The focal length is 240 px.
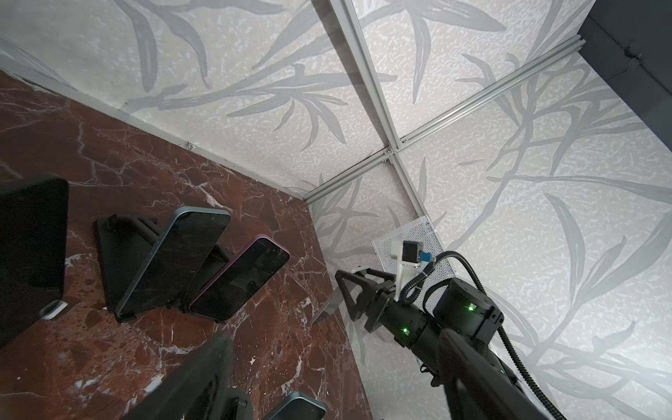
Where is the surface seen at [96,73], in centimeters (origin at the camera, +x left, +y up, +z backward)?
(35.9, 19.1, -35.4)

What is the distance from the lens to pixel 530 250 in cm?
65.0

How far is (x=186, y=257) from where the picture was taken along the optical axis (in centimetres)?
28.2

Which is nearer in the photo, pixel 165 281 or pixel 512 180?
pixel 165 281

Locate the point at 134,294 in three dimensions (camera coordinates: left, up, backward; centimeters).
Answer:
(21.8, -8.7, -25.6)

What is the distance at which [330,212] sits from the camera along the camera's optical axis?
0.92 metres

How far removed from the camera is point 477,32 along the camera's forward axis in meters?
0.54

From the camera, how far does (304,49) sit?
0.44 meters

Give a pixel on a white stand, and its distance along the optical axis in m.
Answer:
(55, 308), 0.223 m

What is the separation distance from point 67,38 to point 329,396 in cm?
74.8

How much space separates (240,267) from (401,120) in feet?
2.06

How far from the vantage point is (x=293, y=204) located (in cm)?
79.5

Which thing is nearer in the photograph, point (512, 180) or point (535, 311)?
point (535, 311)

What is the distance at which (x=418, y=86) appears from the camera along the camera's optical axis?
63.4 centimetres

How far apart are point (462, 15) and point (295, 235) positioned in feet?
2.11

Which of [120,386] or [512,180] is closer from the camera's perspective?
[120,386]

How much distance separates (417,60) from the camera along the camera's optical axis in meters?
0.56

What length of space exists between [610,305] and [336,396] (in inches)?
27.38
